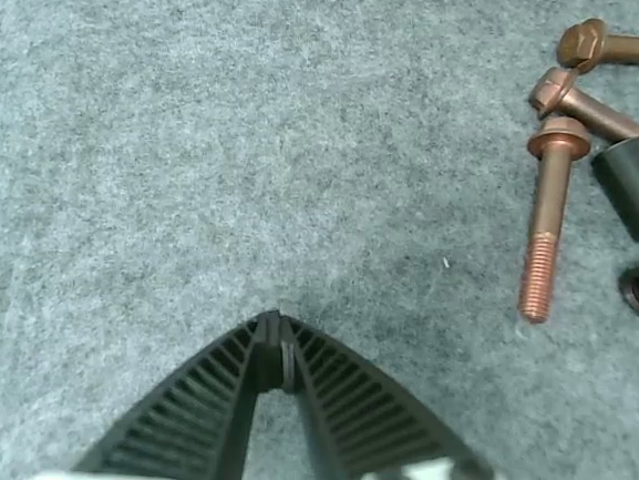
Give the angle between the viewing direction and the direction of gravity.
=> 22°
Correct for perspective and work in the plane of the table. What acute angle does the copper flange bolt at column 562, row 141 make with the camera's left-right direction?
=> 79°
